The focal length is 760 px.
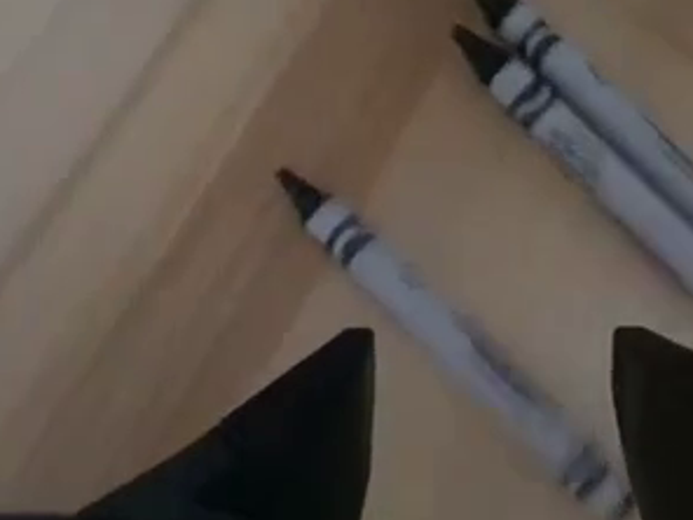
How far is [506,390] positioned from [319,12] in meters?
0.08

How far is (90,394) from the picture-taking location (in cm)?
14.3

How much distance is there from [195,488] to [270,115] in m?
0.10

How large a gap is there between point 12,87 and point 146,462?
7.6 centimetres

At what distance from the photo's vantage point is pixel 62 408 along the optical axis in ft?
0.47

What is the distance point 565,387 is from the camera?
142 millimetres

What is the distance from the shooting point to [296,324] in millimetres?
144

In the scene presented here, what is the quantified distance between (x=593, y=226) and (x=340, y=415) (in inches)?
3.36

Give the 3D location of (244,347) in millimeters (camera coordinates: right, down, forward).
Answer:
(-18, 16, 144)

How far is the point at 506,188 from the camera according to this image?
0.15 m

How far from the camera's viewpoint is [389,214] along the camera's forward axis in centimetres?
14.8

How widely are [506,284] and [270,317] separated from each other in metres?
0.04

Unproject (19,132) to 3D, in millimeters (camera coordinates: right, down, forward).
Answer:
(-61, -24, 151)

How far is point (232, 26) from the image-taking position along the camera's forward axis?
154mm

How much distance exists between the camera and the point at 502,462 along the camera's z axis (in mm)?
140

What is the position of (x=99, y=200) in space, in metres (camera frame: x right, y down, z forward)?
(-0.046, -0.011, 0.149)

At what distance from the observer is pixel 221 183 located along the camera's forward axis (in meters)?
0.15
